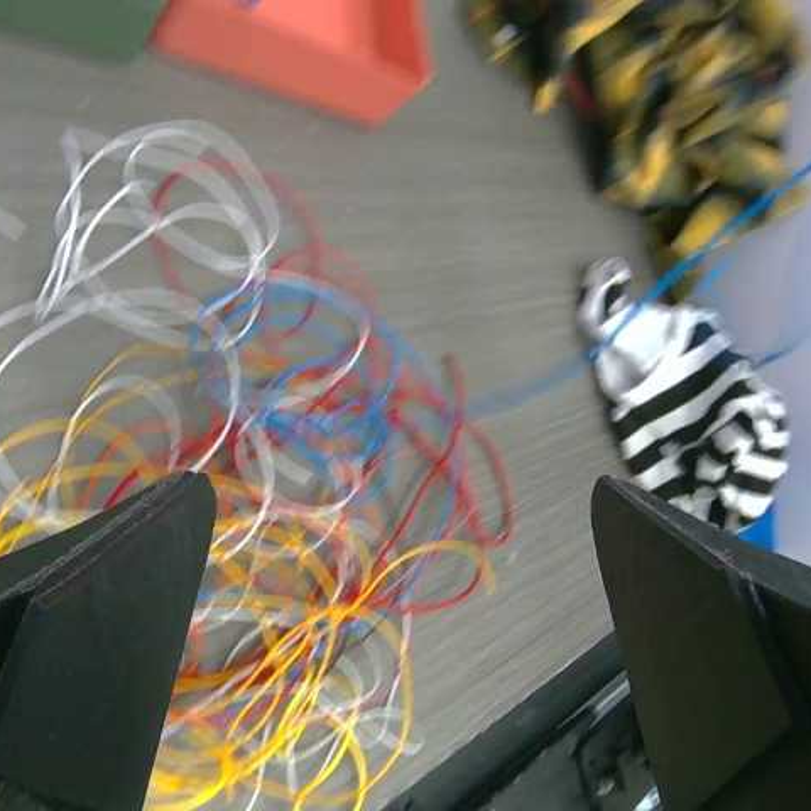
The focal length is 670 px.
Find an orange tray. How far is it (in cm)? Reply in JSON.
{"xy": [343, 58], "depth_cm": 42.1}
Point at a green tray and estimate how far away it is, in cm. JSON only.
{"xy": [103, 26], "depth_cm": 35.2}
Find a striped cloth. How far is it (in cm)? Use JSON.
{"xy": [702, 429], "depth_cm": 58.2}
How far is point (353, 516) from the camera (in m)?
0.418
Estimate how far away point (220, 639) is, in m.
0.351
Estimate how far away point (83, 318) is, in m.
0.342
